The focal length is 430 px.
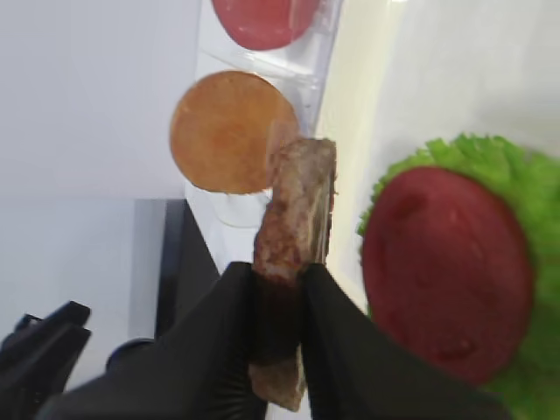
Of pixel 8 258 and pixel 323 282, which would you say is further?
pixel 8 258

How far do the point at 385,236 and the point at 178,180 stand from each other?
0.65m

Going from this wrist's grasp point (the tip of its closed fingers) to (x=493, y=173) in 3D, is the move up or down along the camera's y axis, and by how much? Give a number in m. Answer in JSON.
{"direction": "up", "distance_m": 0.033}

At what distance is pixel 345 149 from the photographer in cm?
26.5

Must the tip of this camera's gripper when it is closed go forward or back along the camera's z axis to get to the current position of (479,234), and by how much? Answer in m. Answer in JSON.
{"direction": "forward", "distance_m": 0.020}

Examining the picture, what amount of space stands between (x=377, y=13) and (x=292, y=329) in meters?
0.19

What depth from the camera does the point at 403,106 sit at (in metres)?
0.22

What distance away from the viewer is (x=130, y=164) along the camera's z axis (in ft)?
2.45

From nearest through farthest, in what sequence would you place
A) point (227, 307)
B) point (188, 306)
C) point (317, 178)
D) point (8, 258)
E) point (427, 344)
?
point (227, 307)
point (317, 178)
point (427, 344)
point (188, 306)
point (8, 258)

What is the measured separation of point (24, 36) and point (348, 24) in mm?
584

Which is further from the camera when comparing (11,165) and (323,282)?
(11,165)

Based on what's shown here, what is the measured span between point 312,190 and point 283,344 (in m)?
0.04

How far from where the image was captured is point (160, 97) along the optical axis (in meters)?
0.73

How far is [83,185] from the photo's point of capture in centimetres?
73.0

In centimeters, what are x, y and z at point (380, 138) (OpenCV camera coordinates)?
(5.5, -3.3, 24.0)

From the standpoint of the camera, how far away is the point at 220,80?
307mm

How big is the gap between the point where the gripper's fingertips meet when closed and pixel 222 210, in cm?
44.3

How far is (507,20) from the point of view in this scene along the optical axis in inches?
6.60

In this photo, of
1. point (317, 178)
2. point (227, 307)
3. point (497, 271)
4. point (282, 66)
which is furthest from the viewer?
point (282, 66)

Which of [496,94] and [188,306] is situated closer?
[496,94]

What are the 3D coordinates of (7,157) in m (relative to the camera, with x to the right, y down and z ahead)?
(-0.429, -0.062, 0.673)

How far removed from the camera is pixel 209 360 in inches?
2.72

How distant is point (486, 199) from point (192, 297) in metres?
0.68

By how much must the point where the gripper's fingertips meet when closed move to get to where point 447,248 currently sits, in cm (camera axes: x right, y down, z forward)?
(6.0, -0.7, 3.3)

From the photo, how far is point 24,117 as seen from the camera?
0.66m

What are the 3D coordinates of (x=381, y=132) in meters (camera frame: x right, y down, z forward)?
(0.055, -0.036, 0.238)

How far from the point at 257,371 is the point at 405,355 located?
0.178 ft
